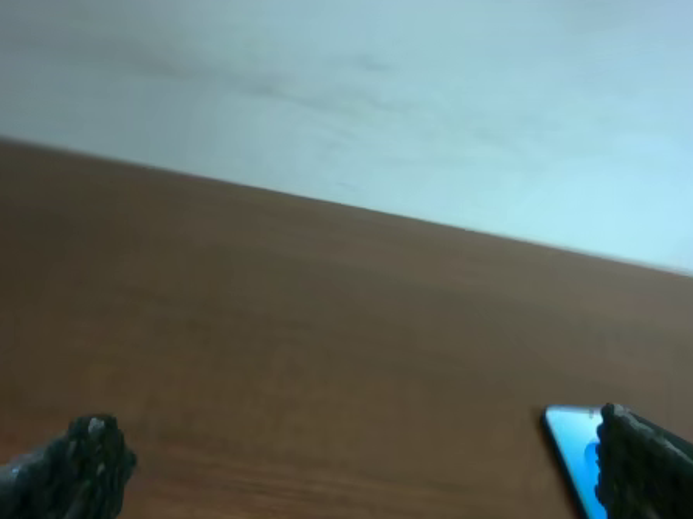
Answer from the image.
**teleop check: sideways distance from claw to the phone located at column 571, row 422 in inches? No need to be exact. Format: JSON Use signs: + is right.**
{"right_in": 6}

**how far ahead along the gripper direction is the phone located at column 571, row 422
Use inches. No need to be exact. Format: JSON**
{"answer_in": 8}

